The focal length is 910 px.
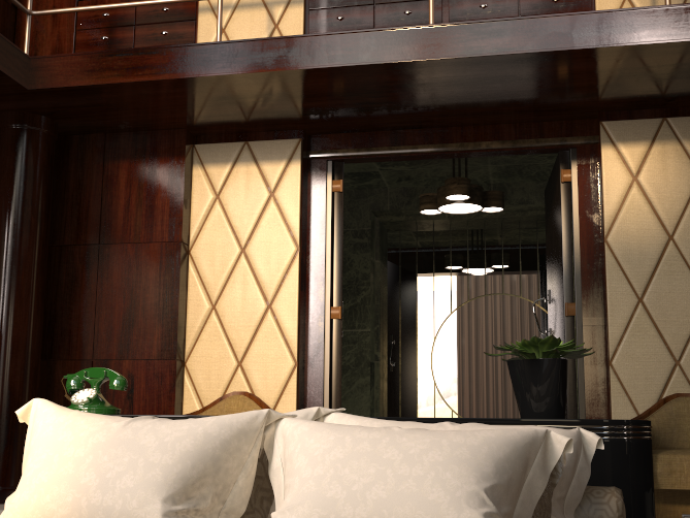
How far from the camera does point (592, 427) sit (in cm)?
211

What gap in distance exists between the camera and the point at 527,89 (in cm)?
426

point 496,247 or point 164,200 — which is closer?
point 164,200

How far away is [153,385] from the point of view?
4583 millimetres

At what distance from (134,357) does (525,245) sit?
297 centimetres

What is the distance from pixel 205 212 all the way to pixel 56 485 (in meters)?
3.31

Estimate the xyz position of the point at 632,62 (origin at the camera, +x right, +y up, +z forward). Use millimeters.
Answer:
(1227, 838, 3953)

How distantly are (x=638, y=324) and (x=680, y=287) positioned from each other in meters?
0.26

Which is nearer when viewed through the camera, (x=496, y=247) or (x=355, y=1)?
(x=355, y=1)

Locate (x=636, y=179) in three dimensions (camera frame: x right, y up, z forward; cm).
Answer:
(140, 38, 443)

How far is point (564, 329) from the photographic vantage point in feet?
14.8

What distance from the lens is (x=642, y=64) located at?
13.0ft

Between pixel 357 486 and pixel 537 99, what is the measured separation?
326 centimetres

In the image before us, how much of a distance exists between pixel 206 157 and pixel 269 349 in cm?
109

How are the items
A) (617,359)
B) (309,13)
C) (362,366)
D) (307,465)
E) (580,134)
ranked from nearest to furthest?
(307,465), (617,359), (580,134), (309,13), (362,366)

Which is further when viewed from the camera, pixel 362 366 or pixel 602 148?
pixel 362 366

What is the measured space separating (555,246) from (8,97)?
2.87 metres

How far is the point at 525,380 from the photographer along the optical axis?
224 centimetres

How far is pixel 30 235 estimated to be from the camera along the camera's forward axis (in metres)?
4.52

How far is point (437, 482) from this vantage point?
1438 mm

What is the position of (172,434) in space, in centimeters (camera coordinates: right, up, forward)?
(-30, -31, 161)

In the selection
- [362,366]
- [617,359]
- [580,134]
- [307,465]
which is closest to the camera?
[307,465]

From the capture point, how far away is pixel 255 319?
464 centimetres
